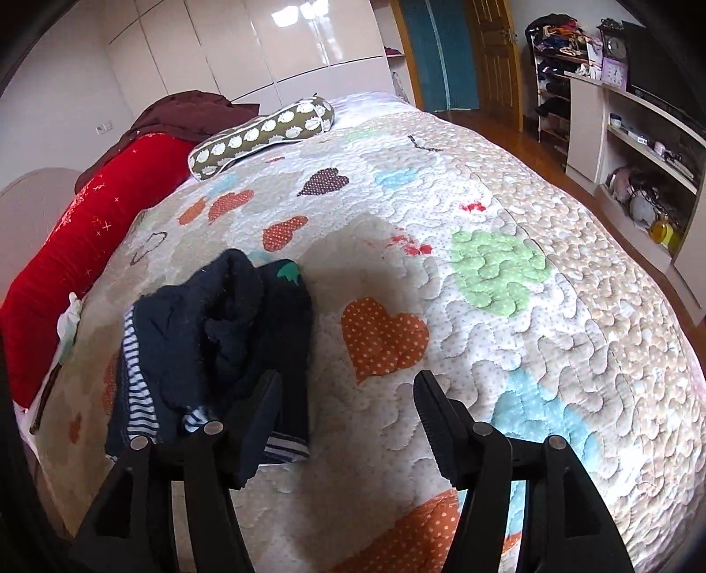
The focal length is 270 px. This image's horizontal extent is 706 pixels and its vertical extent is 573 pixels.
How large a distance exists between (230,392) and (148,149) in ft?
2.902

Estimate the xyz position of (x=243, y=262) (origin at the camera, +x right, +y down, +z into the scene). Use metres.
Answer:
(-0.063, -0.025, 0.155)

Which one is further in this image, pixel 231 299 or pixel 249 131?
pixel 249 131

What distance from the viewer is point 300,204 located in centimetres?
31.7

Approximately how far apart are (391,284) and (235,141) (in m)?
0.617

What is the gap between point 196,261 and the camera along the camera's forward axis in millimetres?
298

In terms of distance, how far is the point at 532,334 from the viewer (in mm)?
135

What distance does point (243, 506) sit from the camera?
11.4 cm

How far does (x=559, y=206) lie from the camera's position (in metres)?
0.199

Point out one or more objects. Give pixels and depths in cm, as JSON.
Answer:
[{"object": "quilt", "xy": [529, 309], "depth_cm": 14.5}, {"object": "pants", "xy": [212, 344], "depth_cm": 13.1}]

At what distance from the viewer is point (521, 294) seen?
153 mm

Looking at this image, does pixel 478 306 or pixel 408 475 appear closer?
pixel 408 475

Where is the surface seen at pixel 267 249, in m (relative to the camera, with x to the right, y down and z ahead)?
(-0.083, -0.056, 0.267)

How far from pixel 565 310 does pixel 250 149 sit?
706 mm

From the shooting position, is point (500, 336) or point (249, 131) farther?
point (249, 131)

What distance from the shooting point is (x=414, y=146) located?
0.345m

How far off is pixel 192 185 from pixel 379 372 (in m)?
0.706

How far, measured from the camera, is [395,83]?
162.2cm
